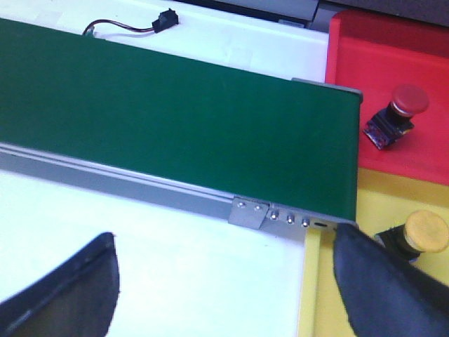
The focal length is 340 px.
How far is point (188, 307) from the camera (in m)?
0.326
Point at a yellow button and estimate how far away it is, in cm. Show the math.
Position in the image: (426, 233)
Edges: (426, 210), (426, 251)
Size in the image = 251 - 210 = 41 px
Physical size: about 3.5 cm
Depth = focal length * physical size / size in the image = 340 * 3.5 / 41 = 29.0 cm
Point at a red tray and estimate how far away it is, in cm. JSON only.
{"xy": [377, 53], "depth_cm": 49.5}
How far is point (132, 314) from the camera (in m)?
0.321
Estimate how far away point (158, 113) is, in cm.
34.3
